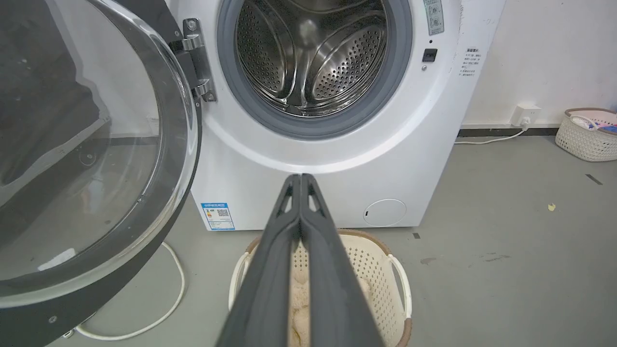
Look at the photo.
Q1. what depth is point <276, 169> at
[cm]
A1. 53.4 cm.

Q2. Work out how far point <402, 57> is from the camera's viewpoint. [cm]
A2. Somewhere near 41.2 cm.

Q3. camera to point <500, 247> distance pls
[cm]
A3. I'd estimate 63.2 cm.

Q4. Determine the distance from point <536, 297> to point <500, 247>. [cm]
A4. It comes to 13.9 cm.

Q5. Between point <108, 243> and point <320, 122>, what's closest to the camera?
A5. Point <108, 243> is in front.

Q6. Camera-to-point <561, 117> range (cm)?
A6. I'd estimate 104.2 cm.

